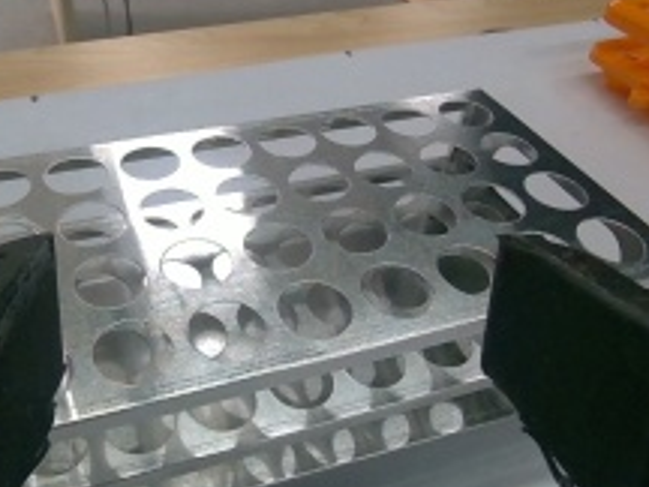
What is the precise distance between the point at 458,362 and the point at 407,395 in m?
0.023

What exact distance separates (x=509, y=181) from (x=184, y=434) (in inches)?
4.96

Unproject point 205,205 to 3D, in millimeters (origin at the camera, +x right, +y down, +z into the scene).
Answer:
(-35, -11, 187)

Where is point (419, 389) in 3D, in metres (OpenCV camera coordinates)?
(0.026, 0.041, 0.191)

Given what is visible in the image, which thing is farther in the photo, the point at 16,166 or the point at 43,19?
the point at 43,19

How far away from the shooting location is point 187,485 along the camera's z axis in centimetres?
17.9

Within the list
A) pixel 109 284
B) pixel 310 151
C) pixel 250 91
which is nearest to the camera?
pixel 109 284

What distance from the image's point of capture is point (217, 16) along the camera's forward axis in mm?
1971

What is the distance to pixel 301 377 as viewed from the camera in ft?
0.512

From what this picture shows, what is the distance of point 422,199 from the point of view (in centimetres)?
20.4

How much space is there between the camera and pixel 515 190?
21.3 cm

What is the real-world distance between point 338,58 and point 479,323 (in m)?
0.287

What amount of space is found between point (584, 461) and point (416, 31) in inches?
18.31

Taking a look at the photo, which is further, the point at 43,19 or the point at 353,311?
the point at 43,19

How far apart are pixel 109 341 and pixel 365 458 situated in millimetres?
94

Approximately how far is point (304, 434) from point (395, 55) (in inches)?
12.50

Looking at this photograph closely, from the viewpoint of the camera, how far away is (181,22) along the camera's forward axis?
191.3cm

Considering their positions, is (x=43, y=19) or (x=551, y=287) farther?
(x=43, y=19)

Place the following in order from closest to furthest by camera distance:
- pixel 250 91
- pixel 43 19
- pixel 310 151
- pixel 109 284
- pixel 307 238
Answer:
pixel 109 284, pixel 307 238, pixel 310 151, pixel 250 91, pixel 43 19

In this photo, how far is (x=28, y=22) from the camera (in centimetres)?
185.7

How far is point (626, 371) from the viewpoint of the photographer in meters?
0.080

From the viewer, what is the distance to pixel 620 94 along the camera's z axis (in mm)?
430

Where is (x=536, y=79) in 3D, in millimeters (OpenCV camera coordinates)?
(127, -100, 434)
